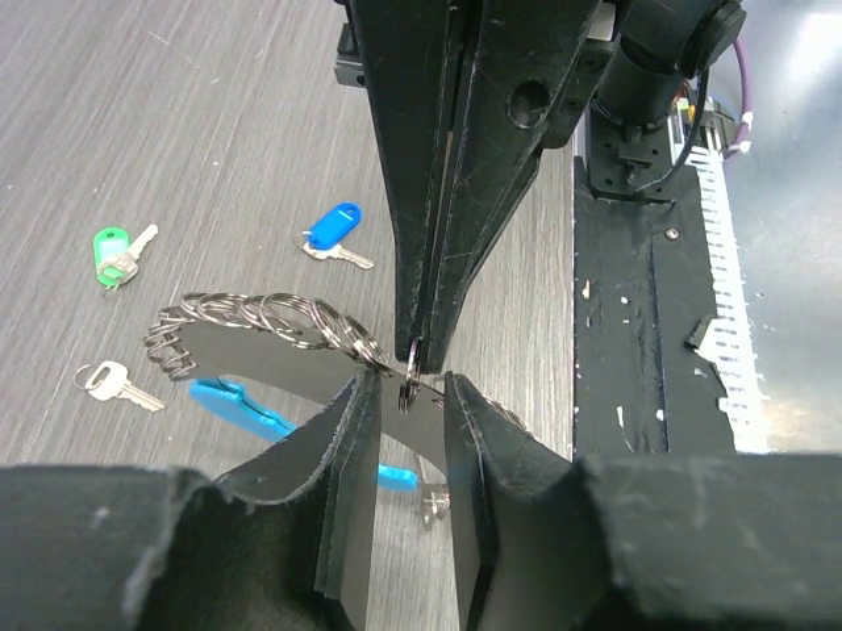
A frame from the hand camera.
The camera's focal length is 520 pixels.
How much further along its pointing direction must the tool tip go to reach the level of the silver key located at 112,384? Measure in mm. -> About 96 mm.
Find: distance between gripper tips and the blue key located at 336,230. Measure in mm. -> About 254 mm.
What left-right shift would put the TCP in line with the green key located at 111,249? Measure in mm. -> Left: 216 mm.
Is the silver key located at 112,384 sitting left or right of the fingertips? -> Left.
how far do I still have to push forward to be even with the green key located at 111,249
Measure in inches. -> About 7.5 in.
